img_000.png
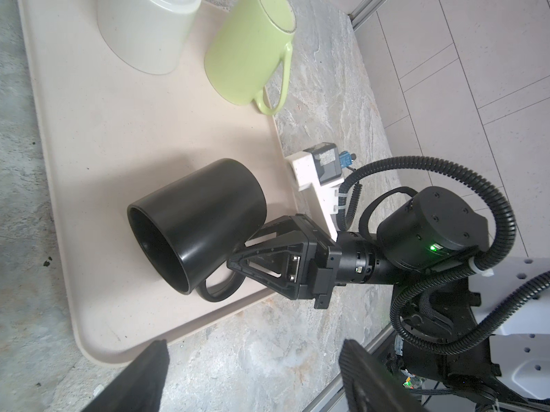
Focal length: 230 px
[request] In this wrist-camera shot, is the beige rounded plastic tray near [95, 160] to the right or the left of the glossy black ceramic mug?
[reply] left
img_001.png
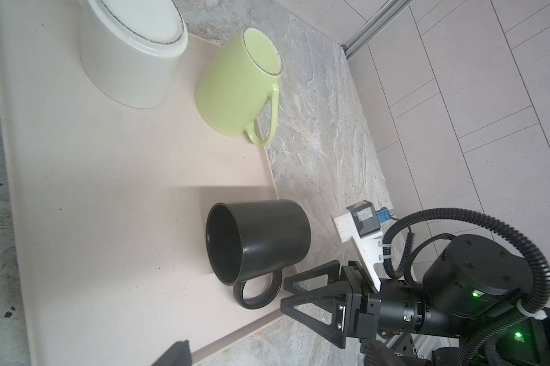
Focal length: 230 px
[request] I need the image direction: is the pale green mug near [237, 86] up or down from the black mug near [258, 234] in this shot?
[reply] up
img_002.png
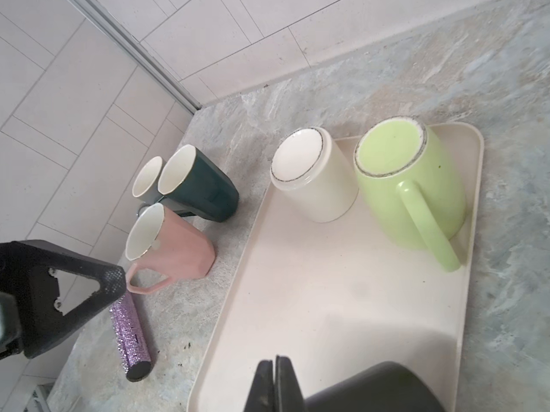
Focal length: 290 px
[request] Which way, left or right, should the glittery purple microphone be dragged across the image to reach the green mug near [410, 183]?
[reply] right
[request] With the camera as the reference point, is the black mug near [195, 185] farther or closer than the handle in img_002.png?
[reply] farther
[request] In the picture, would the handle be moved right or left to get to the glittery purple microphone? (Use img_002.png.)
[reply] left
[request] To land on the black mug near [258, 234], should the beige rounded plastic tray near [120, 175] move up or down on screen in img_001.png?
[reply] down
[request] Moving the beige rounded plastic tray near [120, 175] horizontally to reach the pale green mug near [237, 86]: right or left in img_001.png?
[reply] right
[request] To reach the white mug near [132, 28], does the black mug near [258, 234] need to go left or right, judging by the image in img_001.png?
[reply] left
